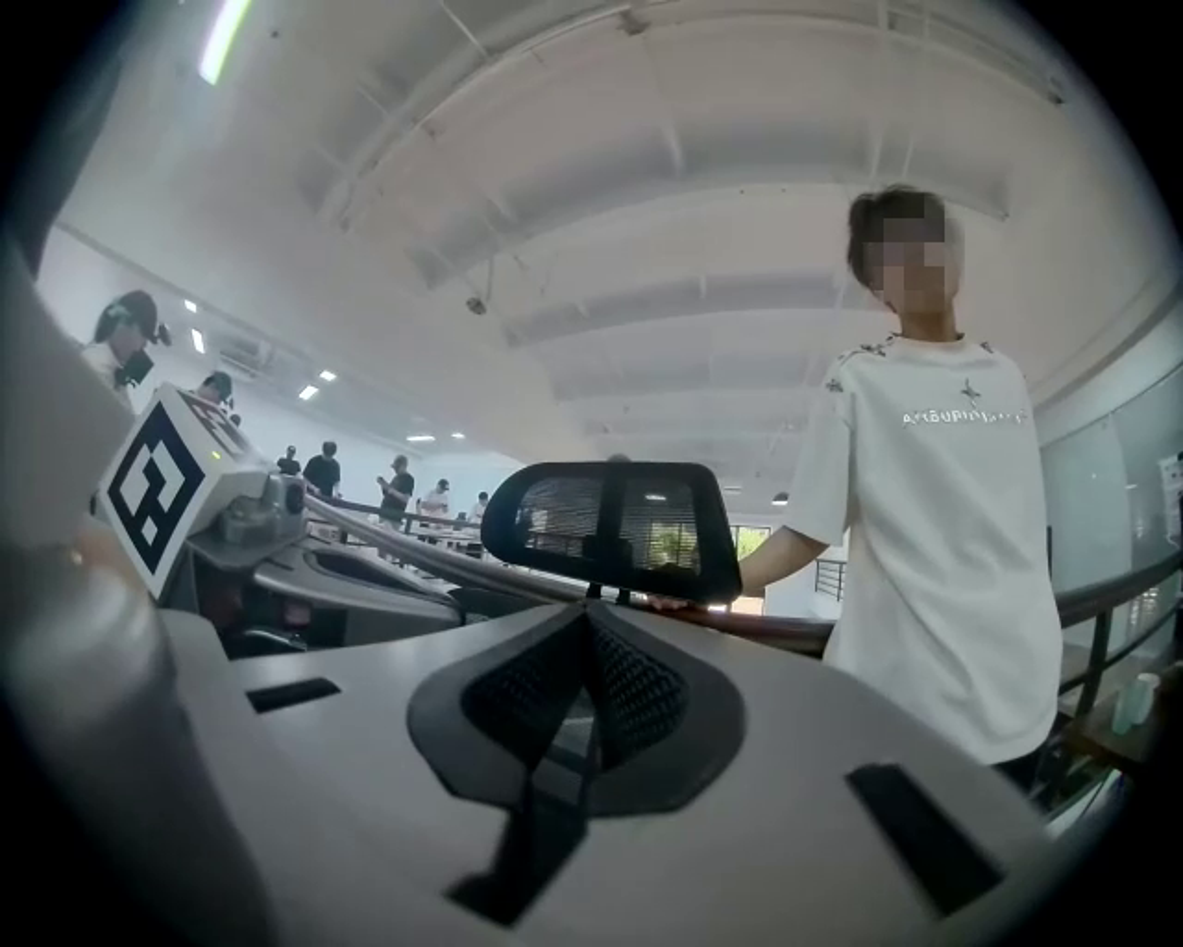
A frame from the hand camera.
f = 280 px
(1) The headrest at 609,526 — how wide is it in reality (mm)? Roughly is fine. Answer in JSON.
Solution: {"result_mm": 182}
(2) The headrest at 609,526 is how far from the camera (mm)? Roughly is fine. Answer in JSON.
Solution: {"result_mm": 391}
